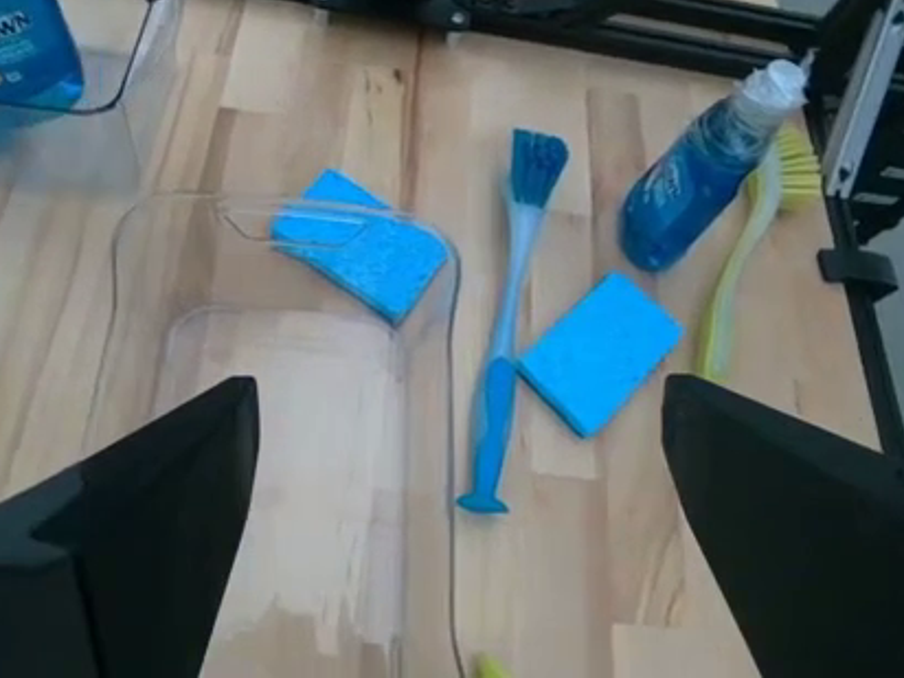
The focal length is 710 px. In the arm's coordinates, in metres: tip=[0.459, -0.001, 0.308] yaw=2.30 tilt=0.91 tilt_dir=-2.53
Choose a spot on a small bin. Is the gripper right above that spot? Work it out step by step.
Small bin: at (336, 608)
Spot straight below the gripper: (341, 632)
Gap right in the picture ≈ -0.002 m
Gap up in the picture ≈ 0.011 m
Picture right, in the arm's axes = (cos(yaw), sin(yaw)) = (cos(2.30), sin(2.30)) = (-0.666, 0.746)
Picture up, in the arm's axes = (-sin(yaw), cos(yaw)) = (-0.746, -0.666)
Move = gap right × picture right + gap up × picture up = -0.002 × (-0.666, 0.746) + 0.011 × (-0.746, -0.666) = (-0.007, -0.009) m
Goal = tip + move = (0.459, -0.001) + (-0.007, -0.009) = (0.452, -0.010) m
Distance to move = √((-0.007)² + (-0.009)²) = 0.011 m
Lined up (within 0.02 m)? 0.011 < 0.02, so yes
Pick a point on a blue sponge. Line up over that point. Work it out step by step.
Blue sponge: at (613, 336)
Spot straight below the gripper: (341, 632)
Gap right in the picture ≈ 0.167 m
Gap up in the picture ≈ 0.173 m
Picture right, in the arm's axes = (cos(yaw), sin(yaw)) = (cos(2.30), sin(2.30)) = (-0.666, 0.746)
Picture up, in the arm's axes = (-sin(yaw), cos(yaw)) = (-0.746, -0.666)
Move = gap right × picture right + gap up × picture up = 0.167 × (-0.666, 0.746) + 0.173 × (-0.746, -0.666) = (-0.240, 0.009) m
Goal = tip + move = (0.459, -0.001) + (-0.240, 0.009) = (0.219, 0.008) m
Distance to move = √((-0.240)² + 0.009²) = 0.240 m
Lined up before the move (within 0.02 m)? 0.240 ≥ 0.02, so no
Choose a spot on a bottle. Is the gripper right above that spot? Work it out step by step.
Bottle: at (683, 194)
Spot straight below the gripper: (341, 632)
Gap right in the picture ≈ 0.197 m
Gap up in the picture ≈ 0.240 m
Picture right, in the arm's axes = (cos(yaw), sin(yaw)) = (cos(2.30), sin(2.30)) = (-0.666, 0.746)
Picture up, in the arm's axes = (-sin(yaw), cos(yaw)) = (-0.746, -0.666)
Move = gap right × picture right + gap up × picture up = 0.197 × (-0.666, 0.746) + 0.240 × (-0.746, -0.666) = (-0.310, -0.013) m
Goal = tip + move = (0.459, -0.001) + (-0.310, -0.013) = (0.149, -0.014) m
Distance to move = √((-0.310)² + (-0.013)²) = 0.310 m
Lined up (within 0.02 m)? 0.310 ≥ 0.02, so no
